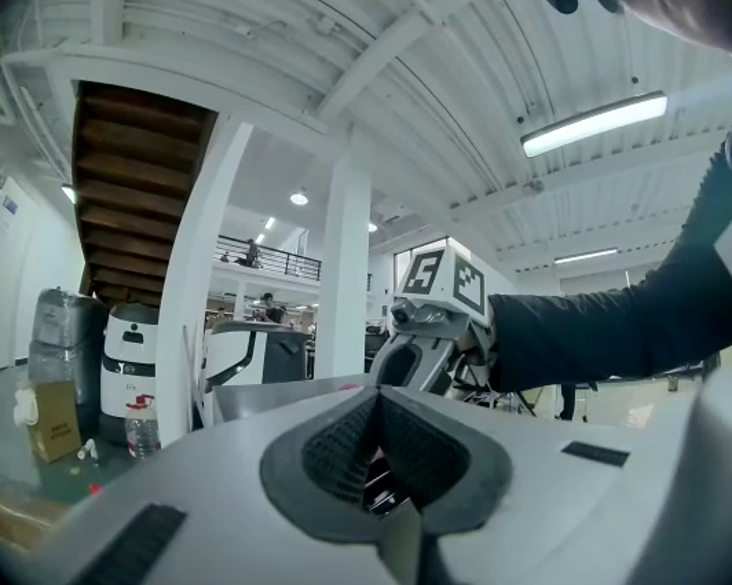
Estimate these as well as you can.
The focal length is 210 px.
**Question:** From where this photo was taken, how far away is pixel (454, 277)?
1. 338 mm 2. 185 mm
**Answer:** 2. 185 mm

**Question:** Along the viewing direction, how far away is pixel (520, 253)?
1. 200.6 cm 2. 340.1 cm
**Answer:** 2. 340.1 cm

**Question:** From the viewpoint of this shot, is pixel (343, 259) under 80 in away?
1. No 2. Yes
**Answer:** 2. Yes

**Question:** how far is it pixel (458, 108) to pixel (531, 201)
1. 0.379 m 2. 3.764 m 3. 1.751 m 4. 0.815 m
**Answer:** 3. 1.751 m

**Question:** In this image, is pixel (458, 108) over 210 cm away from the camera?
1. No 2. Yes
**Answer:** 1. No

